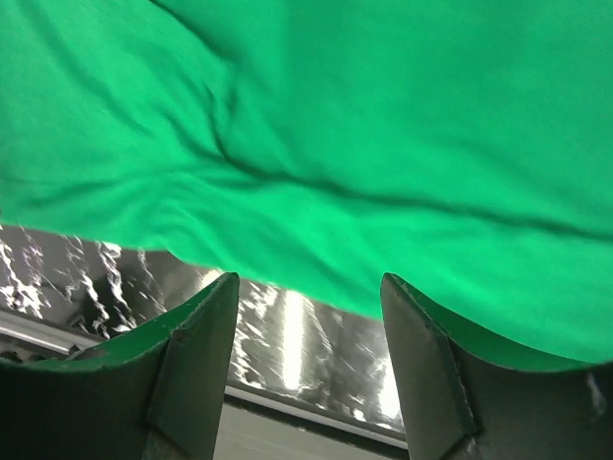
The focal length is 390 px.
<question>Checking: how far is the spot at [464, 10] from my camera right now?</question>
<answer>~17.3 cm</answer>
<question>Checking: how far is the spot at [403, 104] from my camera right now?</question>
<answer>~20.0 cm</answer>
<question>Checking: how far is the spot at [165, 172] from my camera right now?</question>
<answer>~26.7 cm</answer>
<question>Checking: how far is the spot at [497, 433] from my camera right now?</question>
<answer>~5.9 cm</answer>
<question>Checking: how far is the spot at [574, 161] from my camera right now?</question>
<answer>~18.9 cm</answer>
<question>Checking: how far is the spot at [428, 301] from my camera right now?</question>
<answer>~11.1 cm</answer>
